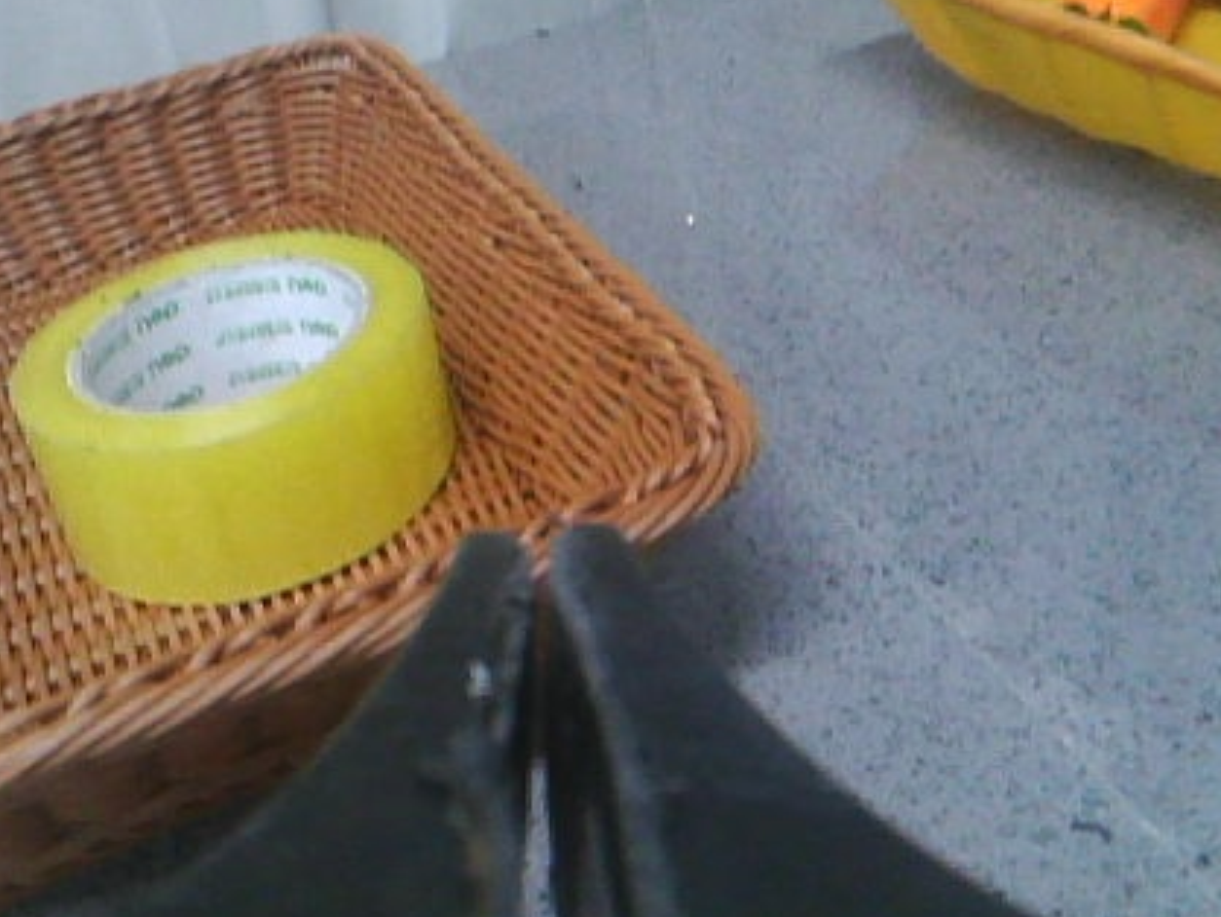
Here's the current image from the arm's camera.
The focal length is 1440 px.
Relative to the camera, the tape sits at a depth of 34.8 centimetres.
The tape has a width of 10.5 centimetres.
